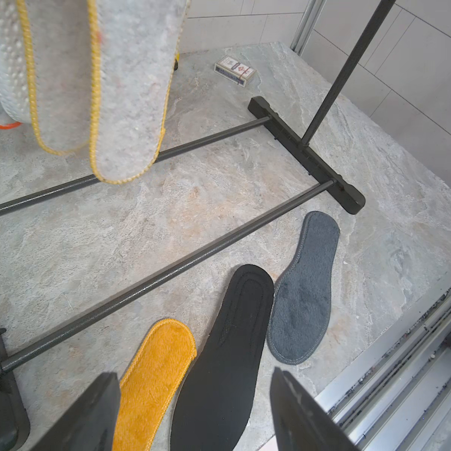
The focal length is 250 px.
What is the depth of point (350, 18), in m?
0.690
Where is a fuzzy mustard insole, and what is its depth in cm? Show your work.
Position in the image: (152, 378)
Endpoints: (124, 375), (171, 398)
Size in the image = √((171 − 124)² + (398 − 375)²) = 52 px
Physical size ≈ 5.6 cm
Depth = focal length × physical size ÷ size in the image = 250 × 5.6 ÷ 52 = 26.9 cm
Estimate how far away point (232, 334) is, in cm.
31.1
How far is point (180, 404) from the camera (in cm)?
26.7
